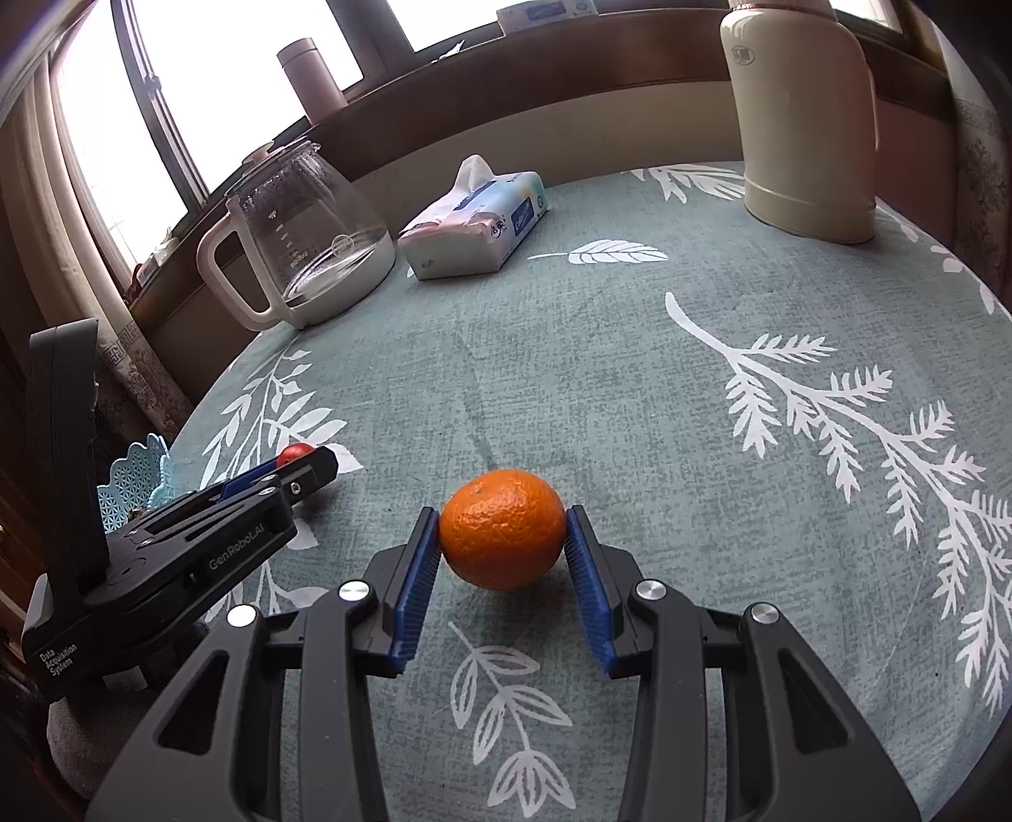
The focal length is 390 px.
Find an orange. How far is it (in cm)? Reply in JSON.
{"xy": [504, 523], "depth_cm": 10.5}
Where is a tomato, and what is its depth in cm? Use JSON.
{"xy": [296, 449], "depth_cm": 18.5}
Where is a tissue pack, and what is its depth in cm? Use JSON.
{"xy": [468, 232], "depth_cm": 27.4}
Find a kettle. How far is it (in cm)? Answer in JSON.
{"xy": [317, 249], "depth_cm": 34.8}
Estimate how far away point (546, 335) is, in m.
0.208
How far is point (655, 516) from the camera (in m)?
0.125
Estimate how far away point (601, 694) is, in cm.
9.2
